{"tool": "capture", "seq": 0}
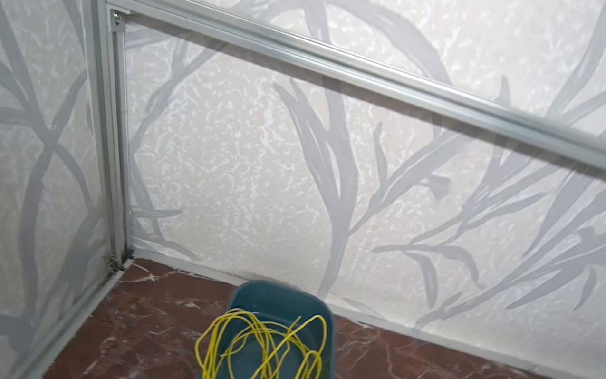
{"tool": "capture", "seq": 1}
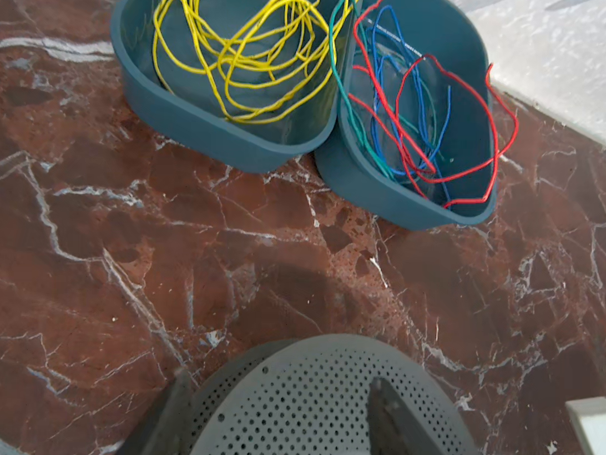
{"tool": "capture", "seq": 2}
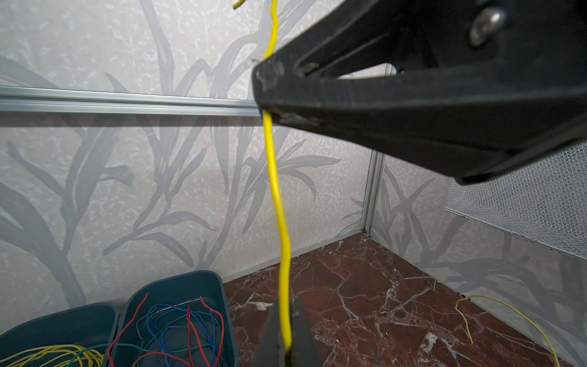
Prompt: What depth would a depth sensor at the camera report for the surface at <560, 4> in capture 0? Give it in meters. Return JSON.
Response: {"answer_m": 0.389}

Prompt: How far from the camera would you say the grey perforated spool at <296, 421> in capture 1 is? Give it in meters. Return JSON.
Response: {"answer_m": 0.204}

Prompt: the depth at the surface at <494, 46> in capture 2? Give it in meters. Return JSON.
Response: {"answer_m": 0.053}

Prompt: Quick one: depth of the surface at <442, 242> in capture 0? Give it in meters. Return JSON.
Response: {"answer_m": 0.543}

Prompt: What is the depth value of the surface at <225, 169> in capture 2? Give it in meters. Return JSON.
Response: {"answer_m": 0.497}

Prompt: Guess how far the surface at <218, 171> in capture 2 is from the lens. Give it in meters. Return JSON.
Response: {"answer_m": 0.489}

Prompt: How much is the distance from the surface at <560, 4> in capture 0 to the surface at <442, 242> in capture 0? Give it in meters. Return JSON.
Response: {"answer_m": 0.330}

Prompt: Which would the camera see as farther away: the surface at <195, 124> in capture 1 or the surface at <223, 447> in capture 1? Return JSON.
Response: {"answer": "surface at <195, 124> in capture 1"}

